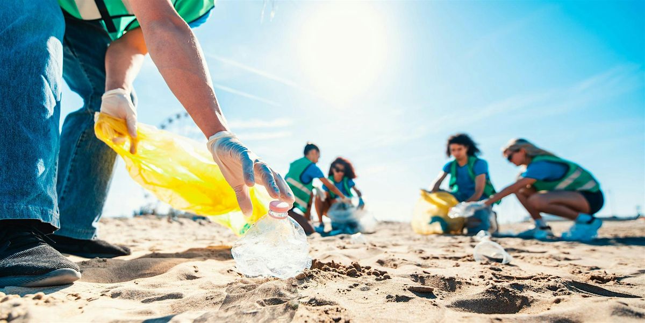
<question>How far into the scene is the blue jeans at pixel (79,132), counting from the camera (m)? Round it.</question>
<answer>Close to 1.10 m.</answer>
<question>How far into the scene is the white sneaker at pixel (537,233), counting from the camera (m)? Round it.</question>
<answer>Close to 2.07 m.</answer>
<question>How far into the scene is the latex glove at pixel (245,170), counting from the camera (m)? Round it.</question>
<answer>Close to 0.72 m.</answer>
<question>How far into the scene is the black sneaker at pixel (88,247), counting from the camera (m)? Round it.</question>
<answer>Close to 1.08 m.</answer>
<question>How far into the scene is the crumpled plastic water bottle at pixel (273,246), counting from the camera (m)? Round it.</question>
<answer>Close to 0.83 m.</answer>
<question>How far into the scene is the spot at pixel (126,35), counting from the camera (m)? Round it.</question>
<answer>Close to 1.09 m.</answer>
